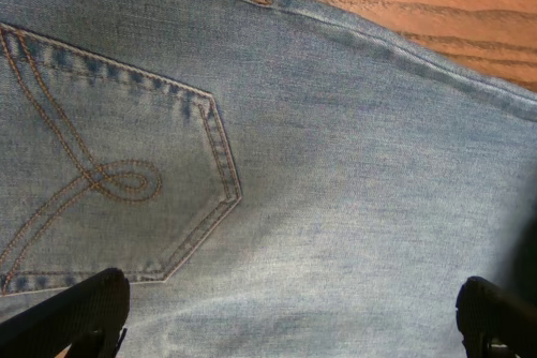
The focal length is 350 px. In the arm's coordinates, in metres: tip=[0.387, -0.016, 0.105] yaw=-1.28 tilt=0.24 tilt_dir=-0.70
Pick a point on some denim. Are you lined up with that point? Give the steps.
Denim: pixel (217, 142)
Spot straight below the gripper: (254, 162)
Offset right in the image ~ -0.020 m
Offset up in the image ~ 0.013 m
Image right, in the arm's axes = (cos(yaw), sin(yaw)) = (cos(-1.28), sin(-1.28)) = (0.287, -0.958)
Image up, in the arm's axes = (-sin(yaw), cos(yaw)) = (0.958, 0.287)
Move = offset right * image right + offset up * image up = -0.020 * (0.287, -0.958) + 0.013 * (0.958, 0.287) = (0.007, 0.023) m
Target = tip + move = (0.387, -0.016) + (0.007, 0.023) = (0.394, 0.007) m
Length of the move = sqrt(0.007**2 + 0.023**2) = 0.024 m
Lined up (within 0.02 m)? 0.024 >= 0.02, so no
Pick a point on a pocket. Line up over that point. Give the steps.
Pocket: pixel (95, 185)
Spot straight below the gripper: (254, 162)
Offset right in the image ~ -0.086 m
Offset up in the image ~ -0.009 m
Image right, in the arm's axes = (cos(yaw), sin(yaw)) = (cos(-1.28), sin(-1.28)) = (0.287, -0.958)
Image up, in the arm's axes = (-sin(yaw), cos(yaw)) = (0.958, 0.287)
Move = offset right * image right + offset up * image up = -0.086 * (0.287, -0.958) + (-0.009) * (0.958, 0.287) = (-0.033, 0.080) m
Target = tip + move = (0.387, -0.016) + (-0.033, 0.080) = (0.354, 0.064) m
Length of the move = sqrt((-0.033)**2 + 0.080**2) = 0.087 m
Already lined up (within 0.02 m)? 0.087 >= 0.02, so no
